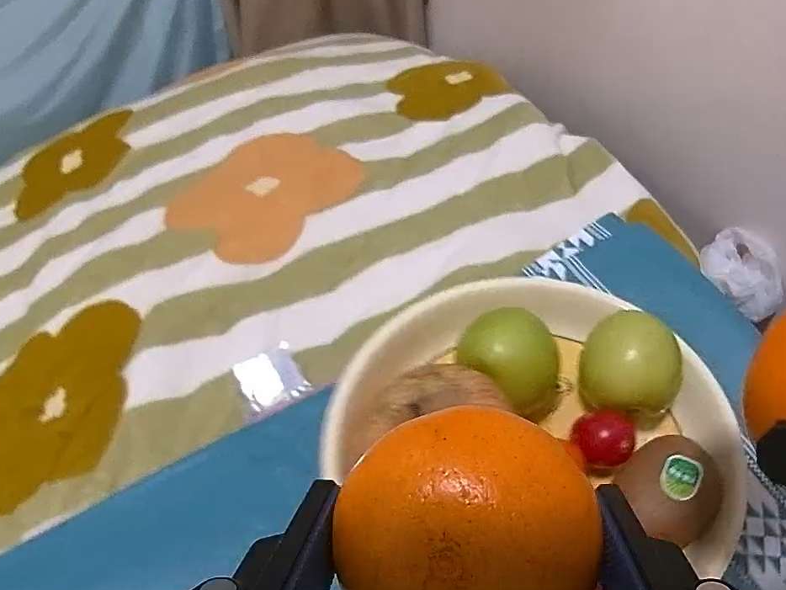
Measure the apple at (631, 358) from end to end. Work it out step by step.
Actual size ≈ 5.0 cm
Edges: (627, 410), (636, 310)
Apparent size = √((636 - 627)² + (410 - 310)²) = 100 px
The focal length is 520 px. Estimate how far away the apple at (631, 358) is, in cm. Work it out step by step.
Depth = focal length · actual size / apparent size = 520 · 5.0 / 100 = 26.0 cm
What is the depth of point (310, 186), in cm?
67.7
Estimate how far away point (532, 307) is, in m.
0.29
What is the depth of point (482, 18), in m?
1.02
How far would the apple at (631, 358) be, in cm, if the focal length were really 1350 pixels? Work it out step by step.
Depth = focal length · actual size / apparent size = 1350 · 5.0 / 100 = 67.5 cm
